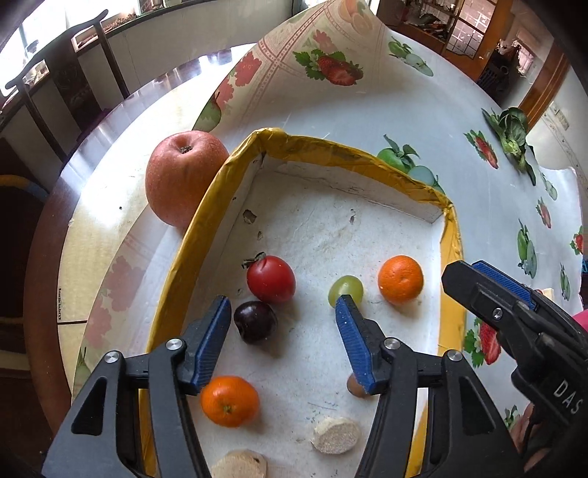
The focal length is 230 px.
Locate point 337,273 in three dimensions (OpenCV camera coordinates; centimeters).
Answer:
(4.1, 2.4, 16.7)

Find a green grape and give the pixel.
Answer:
[345,290]

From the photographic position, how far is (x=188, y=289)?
12.7 cm

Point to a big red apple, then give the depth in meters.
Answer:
[185, 176], 0.127 meters

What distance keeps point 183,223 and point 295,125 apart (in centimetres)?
14.6

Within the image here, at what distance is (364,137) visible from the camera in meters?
0.21

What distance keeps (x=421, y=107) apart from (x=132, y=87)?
110.5 centimetres

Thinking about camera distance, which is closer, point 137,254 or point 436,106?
point 137,254

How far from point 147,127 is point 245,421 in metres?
0.38

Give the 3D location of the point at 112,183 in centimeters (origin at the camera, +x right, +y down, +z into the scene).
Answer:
(-22.6, -7.7, 23.1)

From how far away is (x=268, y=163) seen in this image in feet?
0.60

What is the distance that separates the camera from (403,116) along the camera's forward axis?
0.21 m

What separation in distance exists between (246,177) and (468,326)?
0.821 ft

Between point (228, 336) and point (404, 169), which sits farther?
point (404, 169)

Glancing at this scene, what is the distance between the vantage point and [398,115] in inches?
8.45

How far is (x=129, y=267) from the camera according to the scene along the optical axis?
5.73 inches

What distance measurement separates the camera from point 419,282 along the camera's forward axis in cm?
13.8

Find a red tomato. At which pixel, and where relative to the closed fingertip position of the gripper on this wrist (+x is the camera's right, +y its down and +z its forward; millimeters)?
(271, 277), offset (-6, -13, 5)

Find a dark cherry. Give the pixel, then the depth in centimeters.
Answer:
(255,321), 12.8 centimeters

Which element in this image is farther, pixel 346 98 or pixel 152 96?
pixel 152 96

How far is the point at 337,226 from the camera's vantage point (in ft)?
0.59
